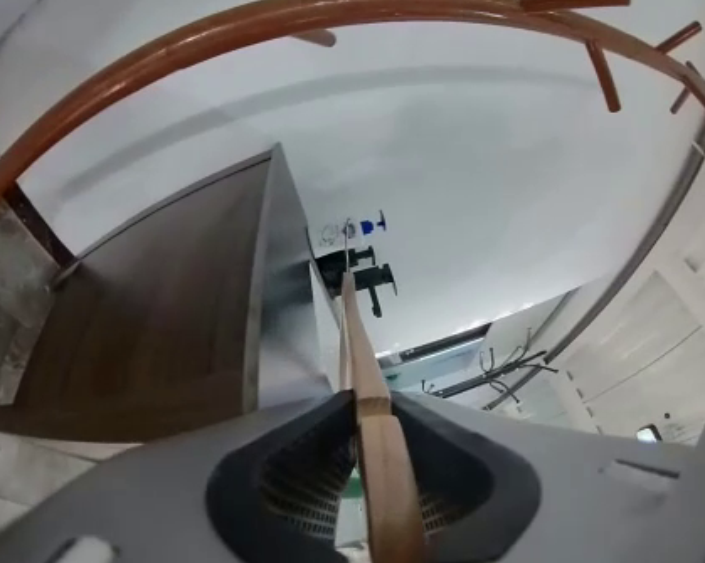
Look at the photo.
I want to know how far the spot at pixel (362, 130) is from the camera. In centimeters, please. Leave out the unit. 45
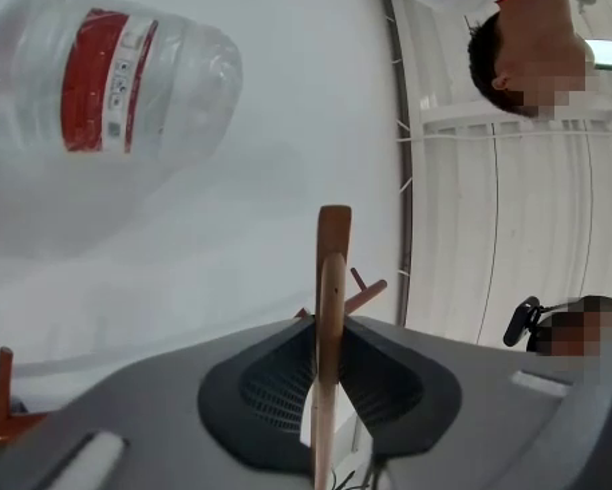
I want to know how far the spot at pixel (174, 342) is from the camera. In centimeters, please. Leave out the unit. 45
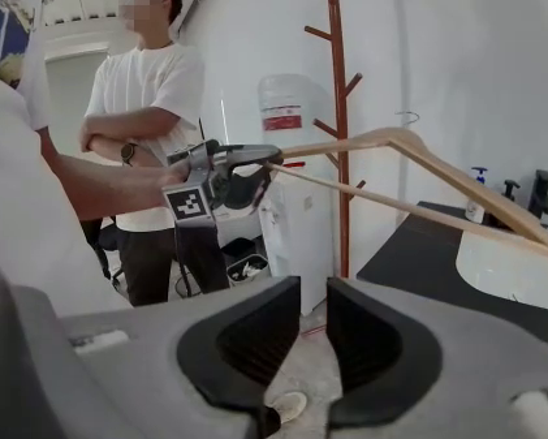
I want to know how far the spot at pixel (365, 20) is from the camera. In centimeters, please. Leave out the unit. 45
